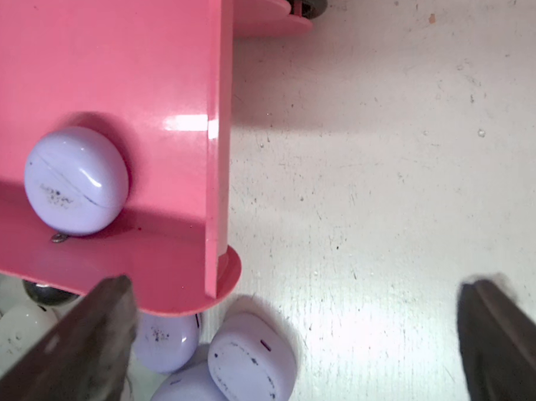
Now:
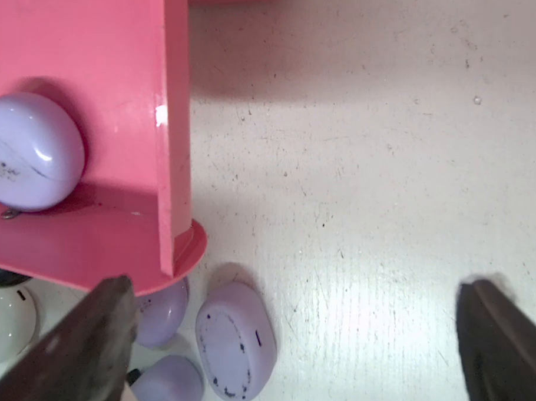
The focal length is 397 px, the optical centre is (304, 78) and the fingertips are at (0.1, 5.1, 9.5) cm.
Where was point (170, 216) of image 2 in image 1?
[214, 244]
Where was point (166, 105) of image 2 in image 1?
[213, 142]
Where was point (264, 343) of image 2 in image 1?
[280, 360]
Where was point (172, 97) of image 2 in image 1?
[219, 137]
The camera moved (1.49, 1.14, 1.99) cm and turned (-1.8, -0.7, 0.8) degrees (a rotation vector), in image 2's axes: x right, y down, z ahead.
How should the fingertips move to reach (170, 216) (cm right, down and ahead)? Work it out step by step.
In image 1: (214, 244)
Lens distortion: small
Corrected for the turn = (214, 244) rotated by (1.8, 0.7, -0.8) degrees = (222, 230)
Parallax in x = 222 - 170 = 52 px
Pixels from centre = 222 - 304 = -82 px
Depth = (focal length * move right - pixels from centre * move ahead) / parallax = (397 * 1.49 - (-82) * 1.99) / 52 = (591.53 - (-163.18)) / 52 = 754.71 / 52 = 14.5 cm
Right of the camera ≈ -4.9 cm
Down from the camera ≈ 4.7 cm
From the fingertips = (right, down, depth) - fingertips = (-4.9, 4.7, 14.5) - (0.1, 5.1, 9.5) = (-5.0, -0.4, 5.0) cm
If I closed now, would that point be between the fingertips? no
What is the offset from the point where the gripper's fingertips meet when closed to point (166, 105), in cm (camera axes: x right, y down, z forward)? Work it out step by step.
In image 1: (213, 142)
Lens distortion: small
Corrected for the turn = (213, 142) rotated by (1.8, 0.7, -0.8) degrees = (219, 130)
Parallax in x = 219 - 166 = 53 px
Pixels from centre = 219 - 304 = -85 px
Depth = (focal length * move right - pixels from centre * move ahead) / parallax = (397 * 1.49 - (-85) * 1.99) / 53 = (591.53 - (-169.15)) / 53 = 760.68 / 53 = 14.4 cm
Right of the camera = (x - centre x) * depth / focal length = (166 - 304) * 14.4 / 397 = -5.0 cm
Down from the camera = (y - centre y) * depth / focal length = (105 - 78) * 14.4 / 397 = 1.0 cm
From the fingertips = (right, down, depth) - fingertips = (-5.0, 1.0, 14.4) - (0.1, 5.1, 9.5) = (-5.1, -4.1, 4.9) cm
If I closed now, would that point be between the fingertips? no
